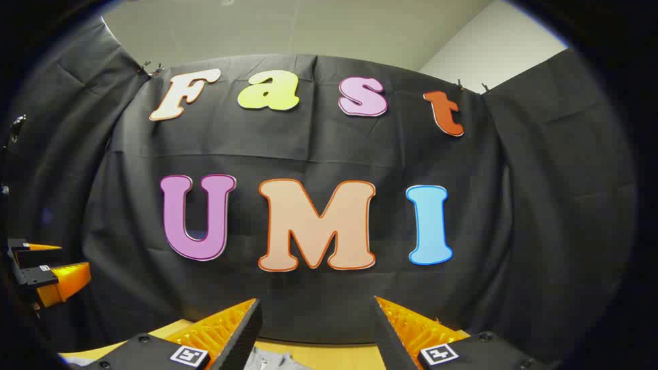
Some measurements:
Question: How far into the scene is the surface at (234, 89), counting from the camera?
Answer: The camera is 76.5 cm from the surface at (234, 89).

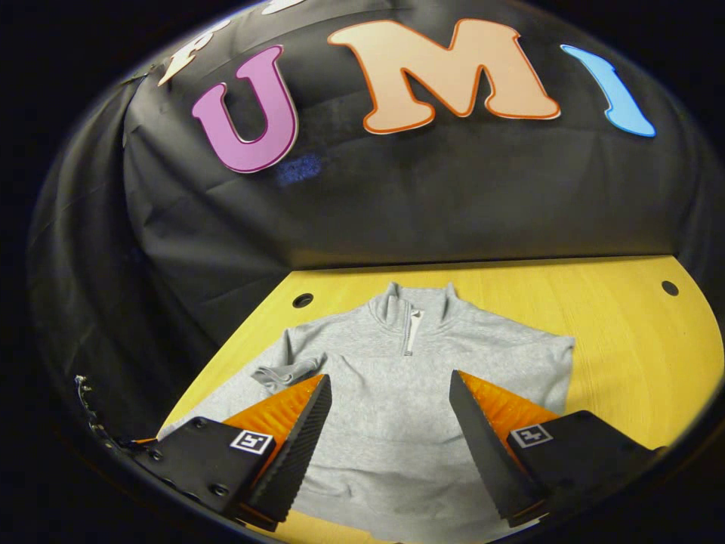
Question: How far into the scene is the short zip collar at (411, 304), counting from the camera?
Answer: The camera is 43.0 cm from the short zip collar at (411, 304).

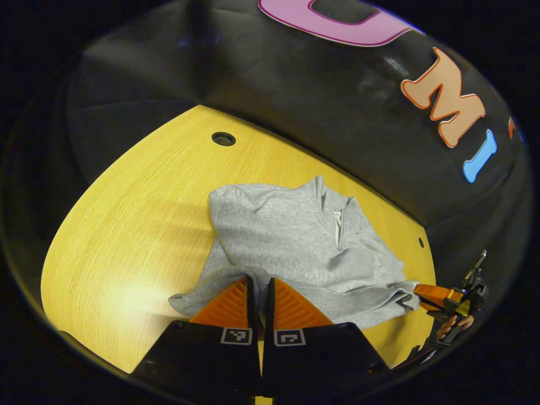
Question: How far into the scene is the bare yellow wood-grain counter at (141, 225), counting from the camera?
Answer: The camera is 18.7 cm from the bare yellow wood-grain counter at (141, 225).

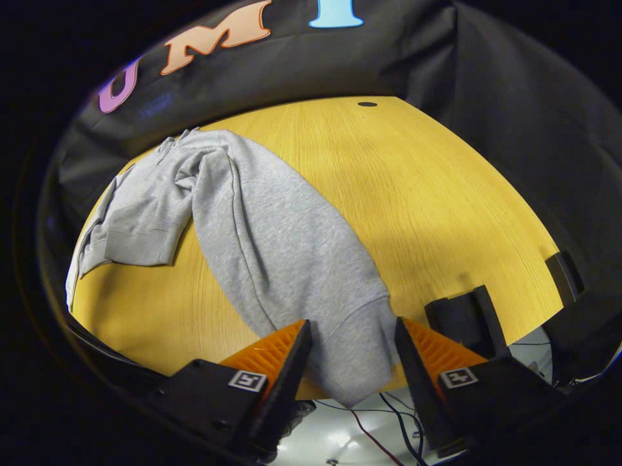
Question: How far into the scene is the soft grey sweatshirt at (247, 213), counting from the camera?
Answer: The camera is 21.9 cm from the soft grey sweatshirt at (247, 213).

